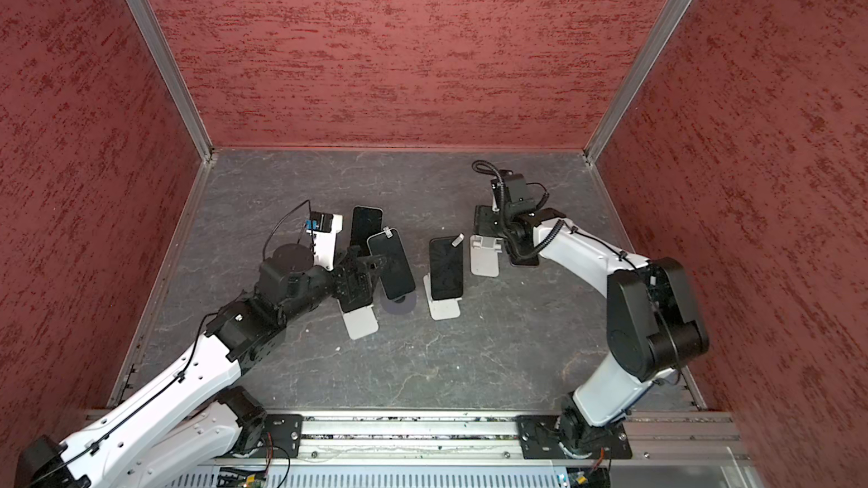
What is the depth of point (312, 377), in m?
0.827
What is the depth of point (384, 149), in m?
1.262
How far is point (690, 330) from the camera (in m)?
0.485
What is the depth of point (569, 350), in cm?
87.0
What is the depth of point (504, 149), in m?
1.282
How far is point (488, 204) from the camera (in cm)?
111.2
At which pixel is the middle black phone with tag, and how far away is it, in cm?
(447, 254), 85.5 cm
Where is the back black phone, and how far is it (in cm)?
(365, 221), 94.4 cm
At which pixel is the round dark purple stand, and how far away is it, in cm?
(402, 305), 92.4 cm
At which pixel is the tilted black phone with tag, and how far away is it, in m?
(387, 247), 0.859 m
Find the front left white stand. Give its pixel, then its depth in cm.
(360, 322), 88.8 cm
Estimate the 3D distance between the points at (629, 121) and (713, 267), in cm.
44.7
